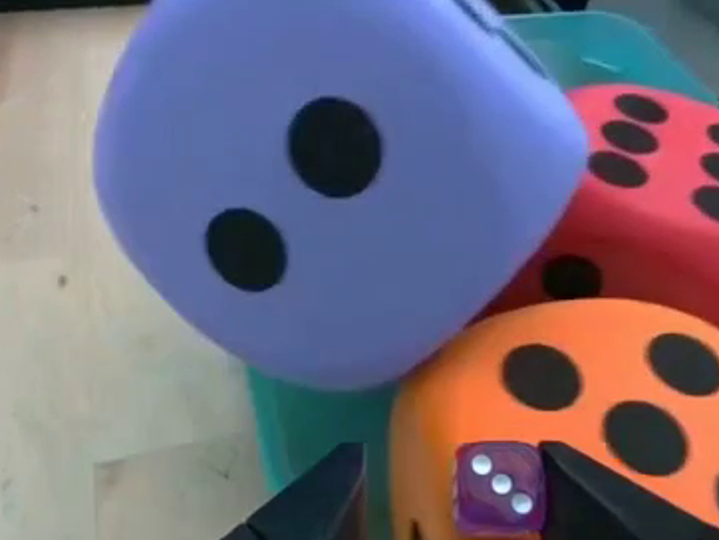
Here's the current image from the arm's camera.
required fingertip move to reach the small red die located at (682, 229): Right 2.5 inches, up 1.2 inches, forward 2.7 inches
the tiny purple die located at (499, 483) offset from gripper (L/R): Right 0.3 inches
